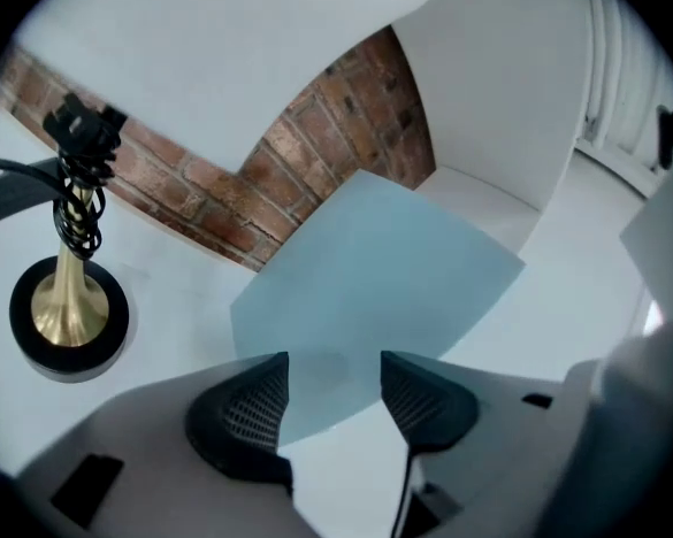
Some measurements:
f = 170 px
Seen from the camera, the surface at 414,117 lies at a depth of 29.3 centimetres.
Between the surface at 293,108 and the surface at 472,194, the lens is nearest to the surface at 293,108.
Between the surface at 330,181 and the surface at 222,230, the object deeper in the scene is the surface at 330,181.
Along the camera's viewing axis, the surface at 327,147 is 27.1 centimetres out.
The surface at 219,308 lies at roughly 26.1 centimetres from the camera.
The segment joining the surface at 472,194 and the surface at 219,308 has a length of 49.1 centimetres.
